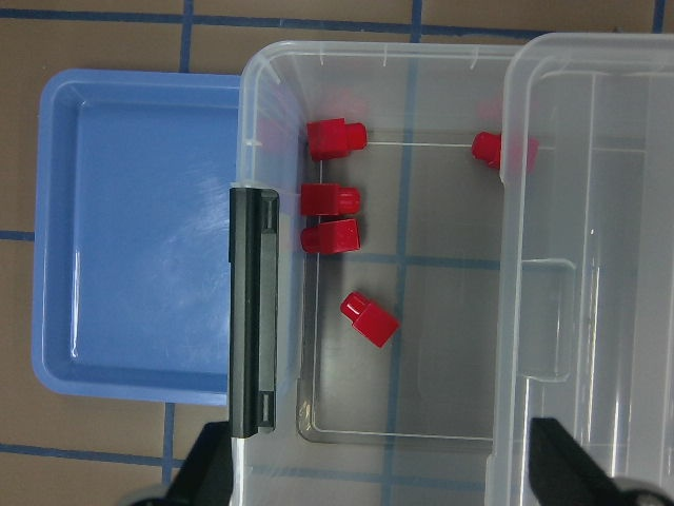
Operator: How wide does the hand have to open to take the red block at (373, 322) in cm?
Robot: The physical width of the red block at (373, 322) comes out to 3.0 centimetres.
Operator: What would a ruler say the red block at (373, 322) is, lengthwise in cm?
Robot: The overall length of the red block at (373, 322) works out to 5.8 centimetres.
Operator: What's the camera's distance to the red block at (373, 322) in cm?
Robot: The range from the camera to the red block at (373, 322) is 47.5 centimetres.
